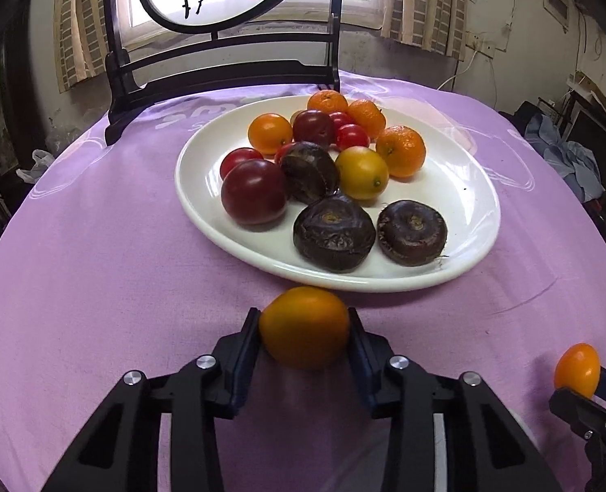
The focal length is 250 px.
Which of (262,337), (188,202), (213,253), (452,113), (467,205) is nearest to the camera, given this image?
(262,337)

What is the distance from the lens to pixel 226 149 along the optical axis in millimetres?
205

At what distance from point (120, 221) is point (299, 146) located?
15.3 cm

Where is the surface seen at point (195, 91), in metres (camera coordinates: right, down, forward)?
(-0.166, -0.240, 0.308)

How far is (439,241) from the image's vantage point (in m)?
0.126

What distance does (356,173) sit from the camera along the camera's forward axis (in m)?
0.151

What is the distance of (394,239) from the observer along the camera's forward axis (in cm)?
12.9

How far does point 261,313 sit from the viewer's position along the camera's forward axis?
4.23 inches

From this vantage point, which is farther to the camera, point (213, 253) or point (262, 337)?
point (213, 253)

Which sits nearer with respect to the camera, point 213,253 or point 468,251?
point 468,251

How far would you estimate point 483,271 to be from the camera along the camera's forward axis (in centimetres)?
14.7

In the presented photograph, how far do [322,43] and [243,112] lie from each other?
803 millimetres

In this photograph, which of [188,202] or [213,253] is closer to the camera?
[188,202]

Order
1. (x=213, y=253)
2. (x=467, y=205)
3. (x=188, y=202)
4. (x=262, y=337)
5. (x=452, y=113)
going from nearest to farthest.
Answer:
(x=262, y=337), (x=188, y=202), (x=213, y=253), (x=467, y=205), (x=452, y=113)

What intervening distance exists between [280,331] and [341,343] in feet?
0.086

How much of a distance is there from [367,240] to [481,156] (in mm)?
257

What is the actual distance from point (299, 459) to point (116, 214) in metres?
0.217

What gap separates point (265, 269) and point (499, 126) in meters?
0.514

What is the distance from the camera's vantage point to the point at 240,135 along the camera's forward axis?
21.9 cm

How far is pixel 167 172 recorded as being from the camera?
20.1cm

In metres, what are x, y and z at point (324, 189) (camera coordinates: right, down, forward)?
(0.013, -0.034, 0.146)

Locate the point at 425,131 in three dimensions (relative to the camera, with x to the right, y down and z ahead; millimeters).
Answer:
(132, -125, 228)

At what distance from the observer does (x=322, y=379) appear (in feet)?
0.347
